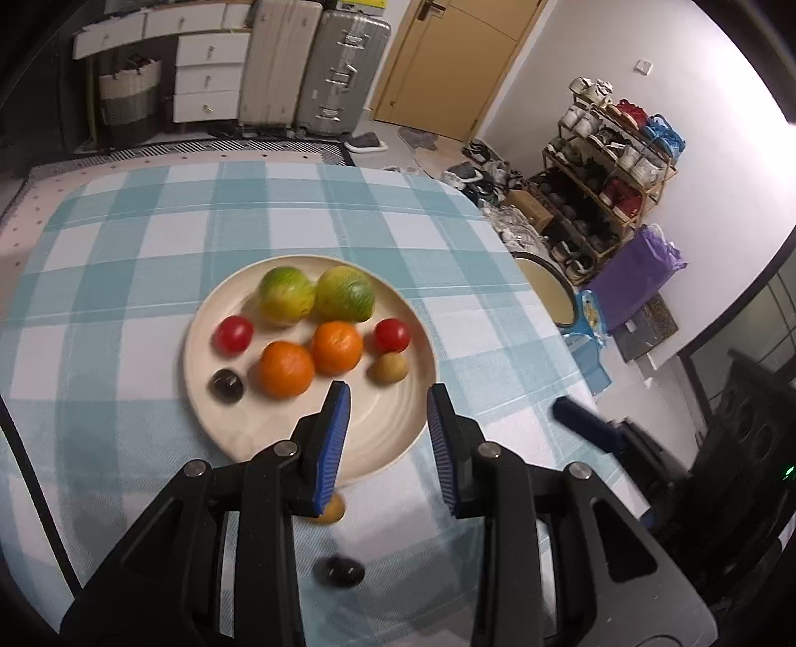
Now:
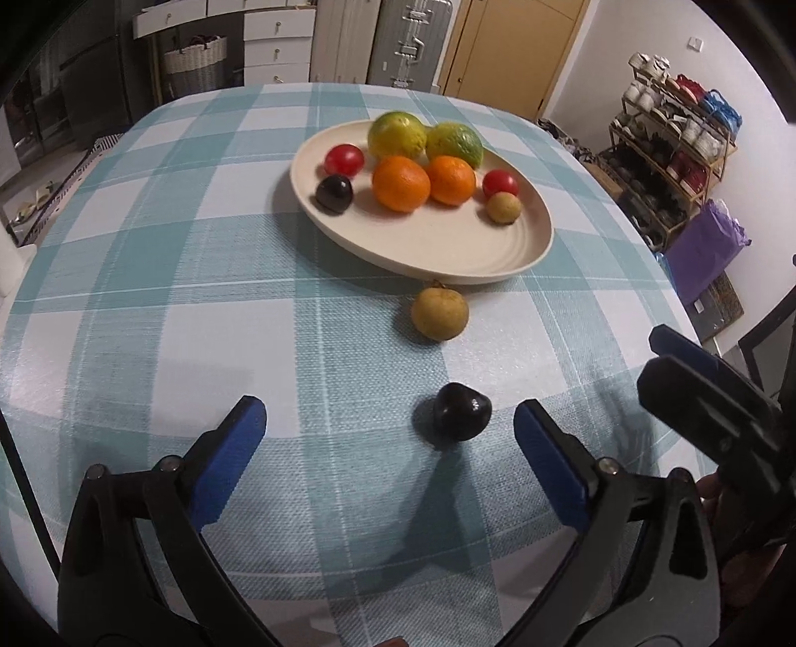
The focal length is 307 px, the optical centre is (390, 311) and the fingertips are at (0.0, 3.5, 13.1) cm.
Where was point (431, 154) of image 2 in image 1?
[320, 313]
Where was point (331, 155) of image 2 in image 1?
[222, 329]
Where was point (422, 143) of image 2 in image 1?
[310, 307]
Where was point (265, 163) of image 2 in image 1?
[164, 320]
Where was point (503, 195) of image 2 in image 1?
[390, 358]
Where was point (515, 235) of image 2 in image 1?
[402, 393]
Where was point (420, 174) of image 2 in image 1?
[303, 361]
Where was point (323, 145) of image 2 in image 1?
[217, 306]
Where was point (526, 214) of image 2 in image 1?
[416, 365]
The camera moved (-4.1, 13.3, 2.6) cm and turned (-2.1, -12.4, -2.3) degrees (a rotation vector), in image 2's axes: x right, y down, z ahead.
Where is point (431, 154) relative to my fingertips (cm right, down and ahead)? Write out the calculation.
In image 1: (320, 313)
Lens distortion: too large to triangulate
Depth by eye ~ 25.7 cm
Right of the camera ~ 3.9 cm
Down from the camera ~ -14.7 cm
Offset = (right, down, depth) - fingertips = (3.9, -14.7, 25.7) - (0.0, 3.5, 13.1) = (3.9, -18.2, 12.6) cm
If I closed now, would that point be between the fingertips? no
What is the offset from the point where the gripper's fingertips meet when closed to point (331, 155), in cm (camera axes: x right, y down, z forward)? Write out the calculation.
In image 1: (222, 329)
Lens distortion: too large to triangulate
Depth by eye ~ 22.5 cm
Right of the camera ~ -4.9 cm
Down from the camera ~ -12.9 cm
Offset = (right, down, depth) - fingertips = (-4.9, -12.9, 22.5) - (0.0, 3.5, 13.1) = (-4.9, -16.4, 9.4) cm
If I closed now, would that point be between the fingertips? no
